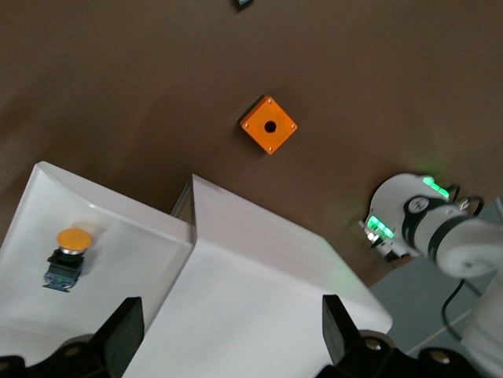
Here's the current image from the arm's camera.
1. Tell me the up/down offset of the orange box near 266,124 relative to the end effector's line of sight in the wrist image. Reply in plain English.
Offset is 0.133 meters up.
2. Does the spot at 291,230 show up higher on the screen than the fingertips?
Yes.
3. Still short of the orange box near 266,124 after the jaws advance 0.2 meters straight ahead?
Yes.
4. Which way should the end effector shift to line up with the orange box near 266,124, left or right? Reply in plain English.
Right, no doubt.
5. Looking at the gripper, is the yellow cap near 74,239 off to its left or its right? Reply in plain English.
Left for the yellow cap near 74,239.
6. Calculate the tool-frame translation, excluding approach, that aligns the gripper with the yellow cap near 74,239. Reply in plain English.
Move the gripper 0.212 meters left and 0.027 meters down.
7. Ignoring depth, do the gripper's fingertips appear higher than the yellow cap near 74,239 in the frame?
No.
